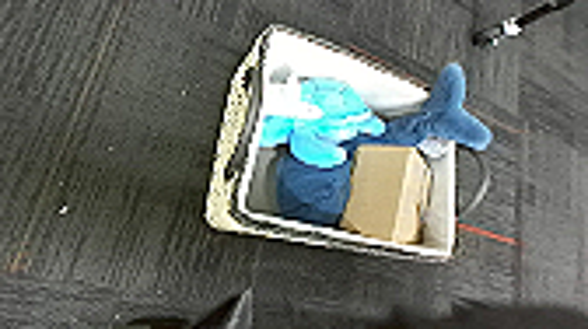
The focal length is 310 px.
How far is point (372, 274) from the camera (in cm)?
65.4
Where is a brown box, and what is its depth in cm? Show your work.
Pixel: (390, 176)
Opposite edges: (380, 236), (396, 149)
Apparent size = √((396 − 380)² + (236 − 149)²) = 88 px
True size ≈ 12.6 cm
Depth = focal length × true size / apparent size = 310 × 12.6 / 88 = 44.4 cm
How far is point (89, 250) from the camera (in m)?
0.45
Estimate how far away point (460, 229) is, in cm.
78.4
